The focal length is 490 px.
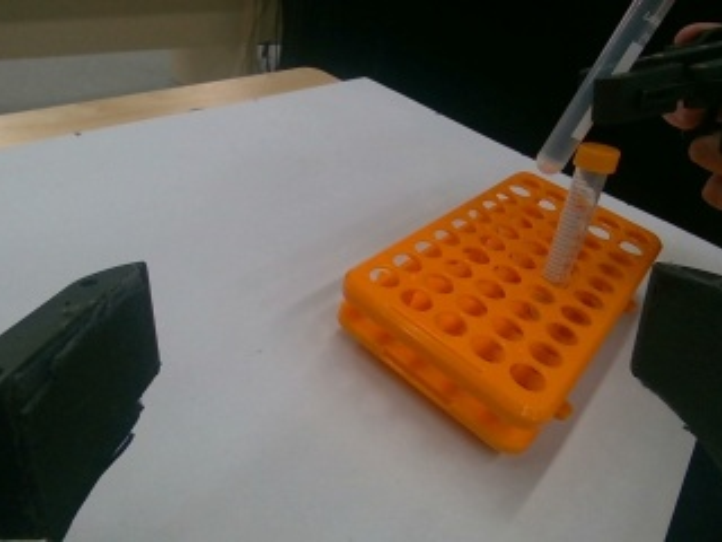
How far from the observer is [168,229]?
34.1 centimetres

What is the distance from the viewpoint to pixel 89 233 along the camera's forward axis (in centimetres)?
31.9

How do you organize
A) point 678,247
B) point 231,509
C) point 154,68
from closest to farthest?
point 231,509 < point 678,247 < point 154,68

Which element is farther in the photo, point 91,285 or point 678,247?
point 678,247

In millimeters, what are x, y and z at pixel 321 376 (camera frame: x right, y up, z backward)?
(-22, -58, -272)

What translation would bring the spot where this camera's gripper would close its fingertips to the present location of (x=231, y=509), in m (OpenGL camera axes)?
(-0.062, -0.096, -0.094)

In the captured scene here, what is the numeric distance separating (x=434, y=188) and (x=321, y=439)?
29.2 cm

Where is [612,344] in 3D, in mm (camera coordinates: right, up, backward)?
(175, -51, -346)

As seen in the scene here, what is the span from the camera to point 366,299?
0.259 meters

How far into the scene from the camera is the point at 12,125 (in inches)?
17.28

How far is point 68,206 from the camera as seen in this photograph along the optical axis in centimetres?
33.6

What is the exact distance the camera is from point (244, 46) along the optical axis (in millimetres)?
1814

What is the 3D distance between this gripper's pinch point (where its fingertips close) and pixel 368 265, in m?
0.166

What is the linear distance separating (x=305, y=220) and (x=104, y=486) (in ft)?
0.769

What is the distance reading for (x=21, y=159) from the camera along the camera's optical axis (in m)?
0.367

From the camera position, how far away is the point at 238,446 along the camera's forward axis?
0.229m

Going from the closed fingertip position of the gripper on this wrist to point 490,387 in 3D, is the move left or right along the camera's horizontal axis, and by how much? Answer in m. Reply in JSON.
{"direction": "right", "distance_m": 0.054}

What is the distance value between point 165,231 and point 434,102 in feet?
3.732

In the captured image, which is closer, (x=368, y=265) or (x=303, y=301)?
(x=368, y=265)

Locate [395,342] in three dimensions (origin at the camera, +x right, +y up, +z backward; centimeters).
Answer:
(1.9, -3.9, -26.9)

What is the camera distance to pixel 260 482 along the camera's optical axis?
0.219 meters

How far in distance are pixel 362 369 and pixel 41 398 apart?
0.230 meters

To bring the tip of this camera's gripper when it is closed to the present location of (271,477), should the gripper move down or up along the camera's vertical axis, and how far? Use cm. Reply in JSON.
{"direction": "down", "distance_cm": 8.8}

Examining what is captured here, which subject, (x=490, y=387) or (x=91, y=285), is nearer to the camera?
(x=91, y=285)

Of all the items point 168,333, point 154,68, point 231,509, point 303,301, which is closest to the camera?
point 231,509

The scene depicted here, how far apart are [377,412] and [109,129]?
1.162 feet

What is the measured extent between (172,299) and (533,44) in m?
1.066
